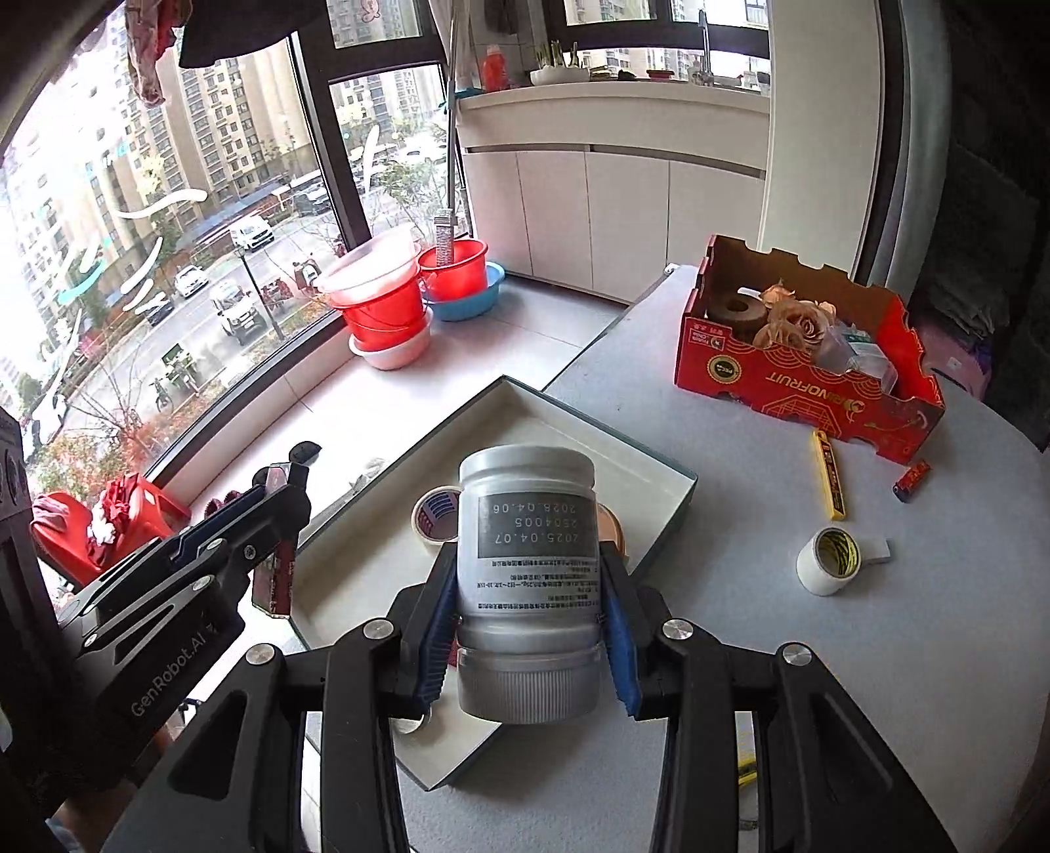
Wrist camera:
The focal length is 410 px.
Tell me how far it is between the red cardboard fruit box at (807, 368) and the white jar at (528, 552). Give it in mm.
~336mm
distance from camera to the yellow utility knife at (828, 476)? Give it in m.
It's roughly 0.294m from the lens.
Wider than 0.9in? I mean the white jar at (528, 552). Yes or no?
yes
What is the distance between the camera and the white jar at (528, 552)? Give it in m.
About 0.092m from the camera.
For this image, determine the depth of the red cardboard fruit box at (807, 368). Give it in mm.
Its depth is about 296mm.
